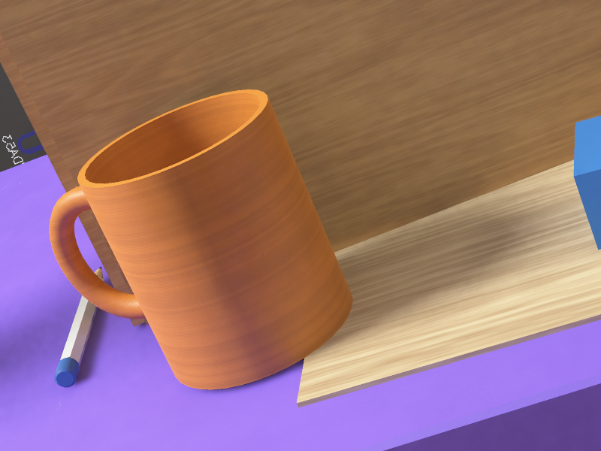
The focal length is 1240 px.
The pencil at (77, 341) appears at a camera distance of 0.535m.
Looking through the camera, the mug at (209, 241) is about 0.430m away.
Relative to the camera, the spot at (181, 318) sits at a depth of 0.446m.
Ranking the spot at (426, 294) and the spot at (450, 423) by depth, the farther comes out as the spot at (426, 294).
The pencil at (77, 341) lies at a distance from the mug at (209, 241) of about 0.131m.
